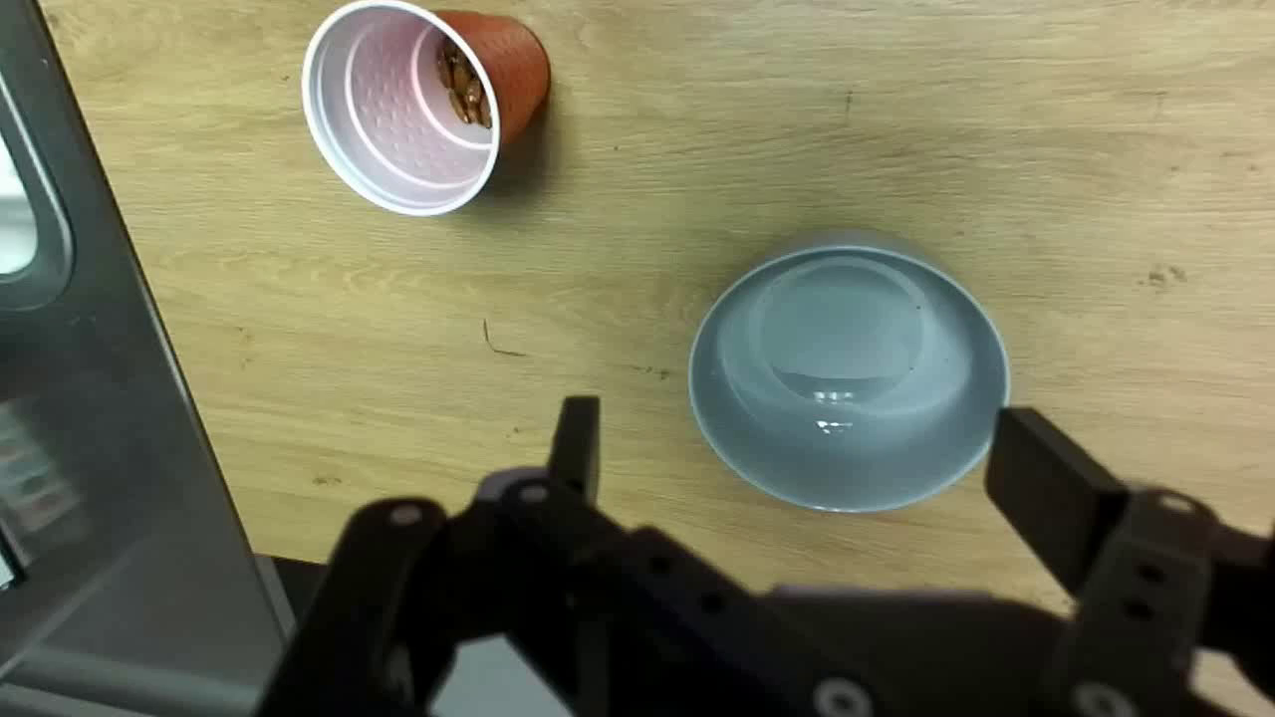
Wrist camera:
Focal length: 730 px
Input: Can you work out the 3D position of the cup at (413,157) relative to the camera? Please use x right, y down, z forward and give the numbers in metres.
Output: (-0.124, -0.110, 0.396)
